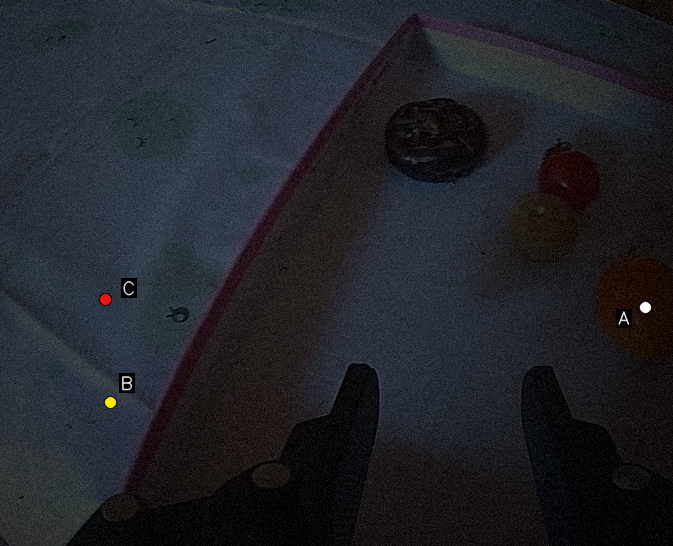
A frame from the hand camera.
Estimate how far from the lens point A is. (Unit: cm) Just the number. 15.1
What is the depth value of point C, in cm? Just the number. 18.8
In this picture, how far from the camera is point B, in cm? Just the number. 16.2
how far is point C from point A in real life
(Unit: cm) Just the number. 19.9
